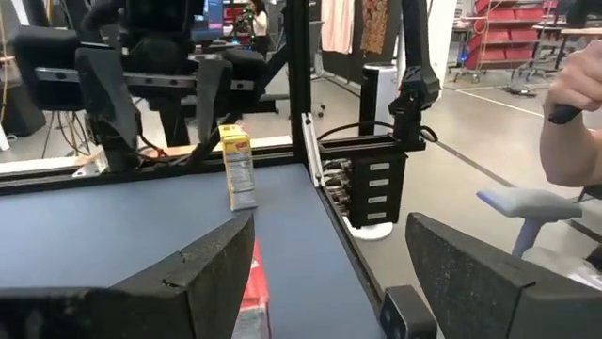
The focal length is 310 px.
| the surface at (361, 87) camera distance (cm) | 141.8 |
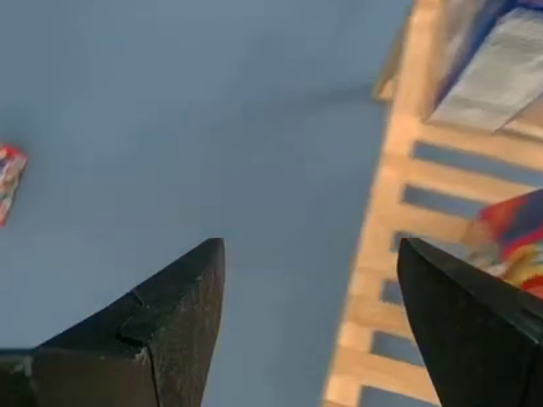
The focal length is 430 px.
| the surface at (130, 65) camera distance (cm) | 44.4 |
